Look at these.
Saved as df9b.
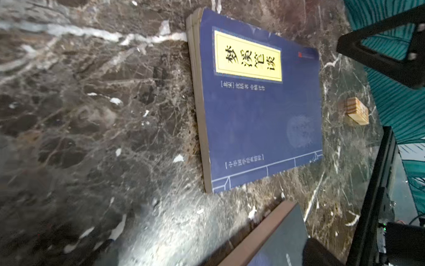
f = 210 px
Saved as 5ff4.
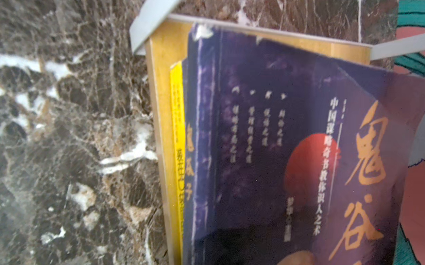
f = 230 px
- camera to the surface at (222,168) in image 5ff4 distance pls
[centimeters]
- Roughly 9.0 cm.
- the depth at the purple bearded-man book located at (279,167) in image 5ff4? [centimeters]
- 10.3 cm or so.
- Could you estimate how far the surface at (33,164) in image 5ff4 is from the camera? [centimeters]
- That's 12.3 cm.
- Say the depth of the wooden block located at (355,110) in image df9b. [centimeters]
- It's roughly 35.8 cm from the lens.
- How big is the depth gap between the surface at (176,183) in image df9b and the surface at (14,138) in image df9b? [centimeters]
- About 5.0 cm.
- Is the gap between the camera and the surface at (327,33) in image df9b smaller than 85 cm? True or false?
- True.
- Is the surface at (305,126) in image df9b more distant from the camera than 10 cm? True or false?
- True.
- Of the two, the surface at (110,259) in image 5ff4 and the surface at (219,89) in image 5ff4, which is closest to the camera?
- The surface at (219,89) in image 5ff4.
